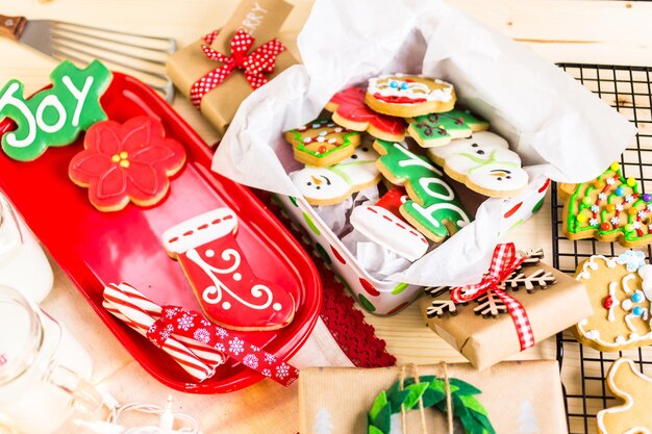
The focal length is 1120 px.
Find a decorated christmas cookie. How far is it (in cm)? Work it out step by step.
Position in the image: (226, 274)
Endpoints: (181, 223), (274, 328)
Apparent span = √((274 - 181)² + (328 - 223)²) = 140 px
Physical span ≈ 9.1 cm
Distance from the camera = focal length · physical span / apparent span = 1120 · 9.1 / 140 = 72.8 cm
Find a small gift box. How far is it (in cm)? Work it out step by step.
Position in the image: (505, 308)
Endpoints: (428, 325), (582, 287)
Apparent span = √((582 - 428)² + (325 - 287)²) = 159 px
Physical span ≈ 10.0 cm
Distance from the camera = focal length · physical span / apparent span = 1120 · 10.0 / 159 = 70.4 cm
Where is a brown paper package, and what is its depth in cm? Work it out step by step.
Position in the image: (503, 330)
Endpoints: (443, 338), (588, 299)
Apparent span = √((588 - 443)² + (338 - 299)²) = 150 px
Physical span ≈ 9.4 cm
Distance from the camera = focal length · physical span / apparent span = 1120 · 9.4 / 150 = 70.2 cm
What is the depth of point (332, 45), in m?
0.78
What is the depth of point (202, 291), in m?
0.72
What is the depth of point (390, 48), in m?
0.79
